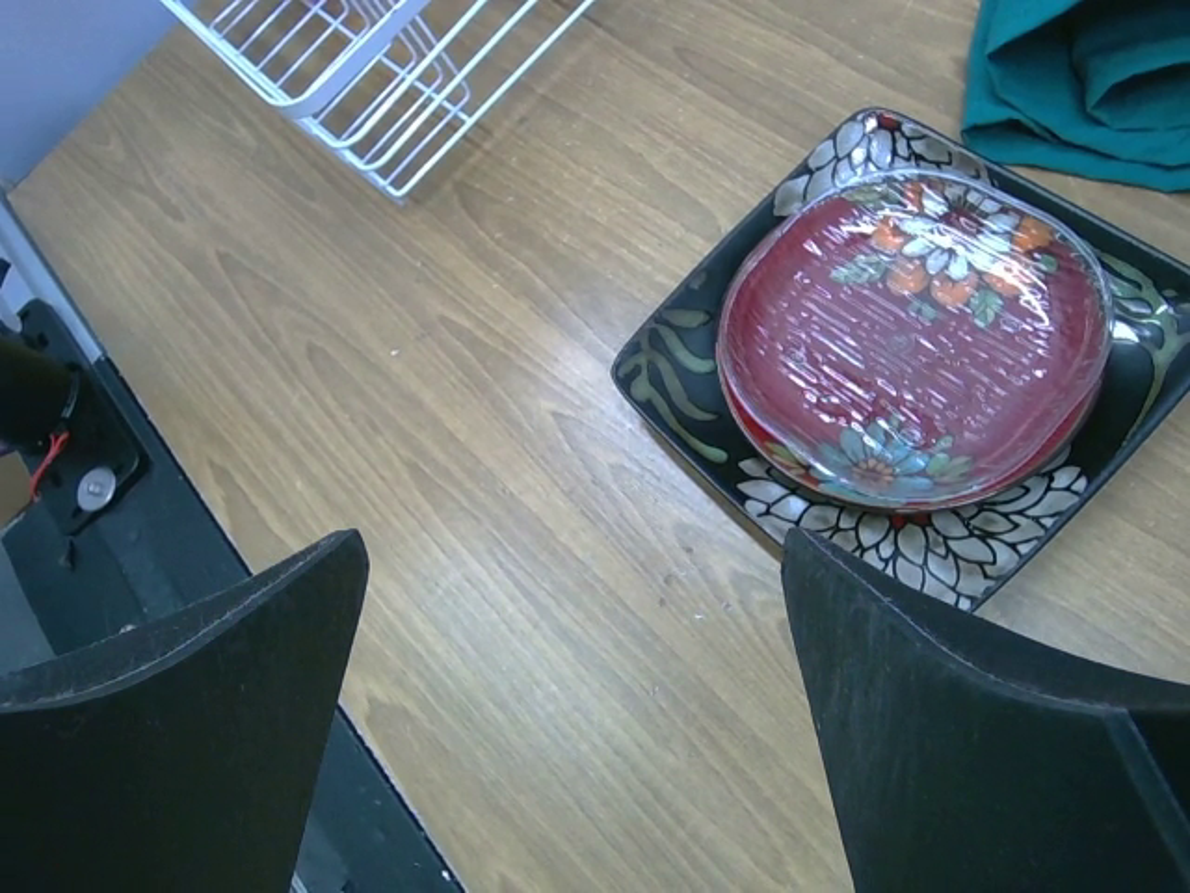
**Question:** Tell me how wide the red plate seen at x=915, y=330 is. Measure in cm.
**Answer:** 15.1 centimetres

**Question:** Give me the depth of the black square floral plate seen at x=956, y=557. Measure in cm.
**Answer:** 29.0 centimetres

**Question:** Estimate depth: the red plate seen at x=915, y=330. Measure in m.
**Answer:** 0.316 metres

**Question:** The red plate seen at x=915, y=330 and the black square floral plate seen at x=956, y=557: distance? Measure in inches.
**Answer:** 3.9 inches

